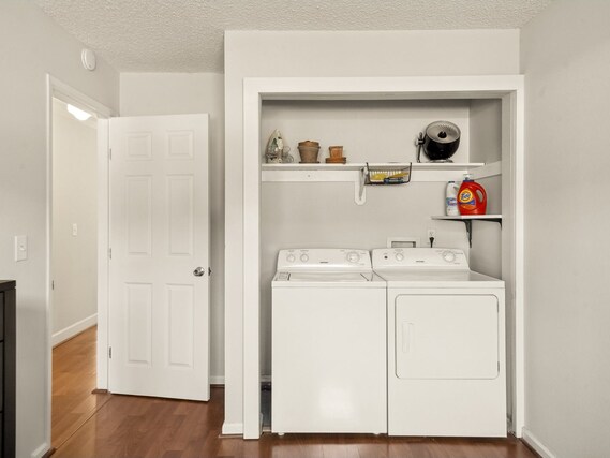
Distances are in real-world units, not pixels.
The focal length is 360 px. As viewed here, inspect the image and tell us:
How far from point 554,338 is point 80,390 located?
3111mm

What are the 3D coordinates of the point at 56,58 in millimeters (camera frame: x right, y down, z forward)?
(-1426, -977, 2018)

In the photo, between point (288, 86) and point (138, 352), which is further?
point (138, 352)

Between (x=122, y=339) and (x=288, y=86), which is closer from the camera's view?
(x=288, y=86)

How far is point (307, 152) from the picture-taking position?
2.50 meters

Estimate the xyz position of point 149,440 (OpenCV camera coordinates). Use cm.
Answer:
(-90, 123, 206)

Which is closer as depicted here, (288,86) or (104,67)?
(288,86)

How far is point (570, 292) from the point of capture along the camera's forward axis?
1775 mm

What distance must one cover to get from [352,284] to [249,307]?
2.03 ft

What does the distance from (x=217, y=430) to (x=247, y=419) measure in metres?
0.24

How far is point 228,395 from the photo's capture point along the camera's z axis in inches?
84.6

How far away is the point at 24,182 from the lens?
69.9 inches

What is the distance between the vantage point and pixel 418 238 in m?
2.72

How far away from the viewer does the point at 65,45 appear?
2.10 metres

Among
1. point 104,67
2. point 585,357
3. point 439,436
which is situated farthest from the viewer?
point 104,67

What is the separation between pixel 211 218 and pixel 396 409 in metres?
1.80

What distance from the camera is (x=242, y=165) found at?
7.01ft

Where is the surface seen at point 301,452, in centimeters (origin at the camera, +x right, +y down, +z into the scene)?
(-2, 122, 198)

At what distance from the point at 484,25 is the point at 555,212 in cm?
116

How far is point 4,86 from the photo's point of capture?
166 centimetres

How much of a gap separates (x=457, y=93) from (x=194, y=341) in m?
2.37

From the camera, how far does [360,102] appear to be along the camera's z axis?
2.71 meters

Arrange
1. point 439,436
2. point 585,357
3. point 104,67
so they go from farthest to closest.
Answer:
point 104,67 > point 439,436 > point 585,357
